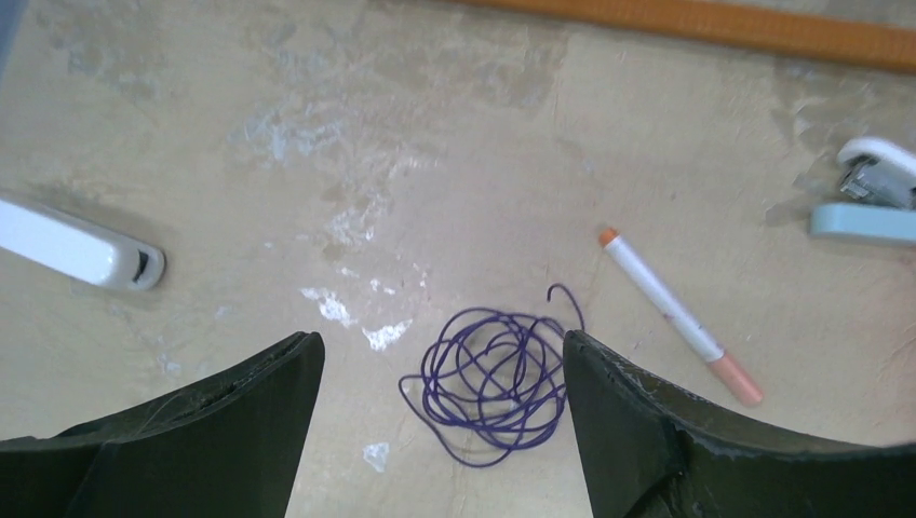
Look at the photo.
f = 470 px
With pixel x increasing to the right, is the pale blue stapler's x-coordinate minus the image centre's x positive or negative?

positive

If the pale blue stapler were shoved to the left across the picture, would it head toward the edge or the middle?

the middle

